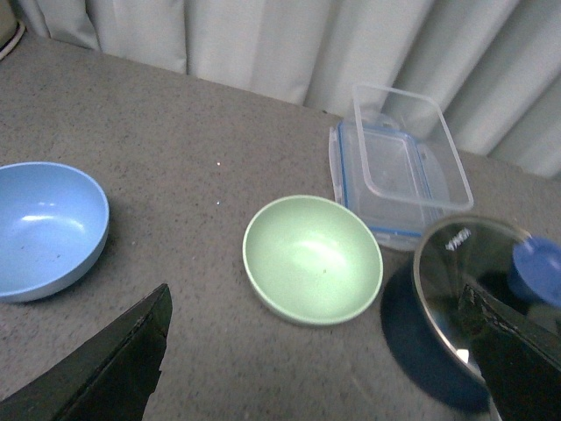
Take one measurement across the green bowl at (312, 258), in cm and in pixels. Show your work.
True size ≈ 12.8 cm
Opposite edges: (244, 260), (381, 260)
Apparent size = 381 - 244 = 137 px
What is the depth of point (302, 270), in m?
0.366
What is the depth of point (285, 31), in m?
0.459
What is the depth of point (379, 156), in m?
0.514
